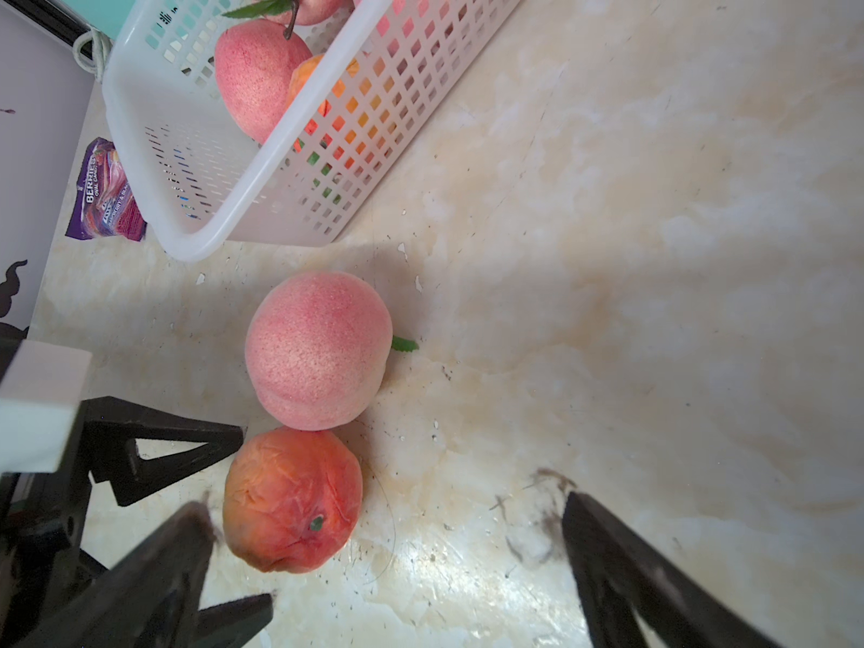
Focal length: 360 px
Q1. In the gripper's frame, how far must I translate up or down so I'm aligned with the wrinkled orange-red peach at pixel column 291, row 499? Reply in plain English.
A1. The TCP, moving up or down in the gripper's own frame to center on the wrinkled orange-red peach at pixel column 291, row 499, needs to go 6.7 centimeters down.

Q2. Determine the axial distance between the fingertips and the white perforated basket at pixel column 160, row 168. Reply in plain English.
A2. The forward distance from the fingertips along the approach axis to the white perforated basket at pixel column 160, row 168 is 18.8 centimeters.

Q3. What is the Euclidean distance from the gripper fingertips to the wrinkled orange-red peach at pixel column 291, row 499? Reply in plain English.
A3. The Euclidean distance from the gripper fingertips to the wrinkled orange-red peach at pixel column 291, row 499 is 10.1 centimeters.

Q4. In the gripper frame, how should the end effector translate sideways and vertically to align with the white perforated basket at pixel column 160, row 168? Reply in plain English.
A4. The alignment correction needed for the white perforated basket at pixel column 160, row 168 in the gripper frame is 15.0 centimeters left and 6.1 centimeters up.

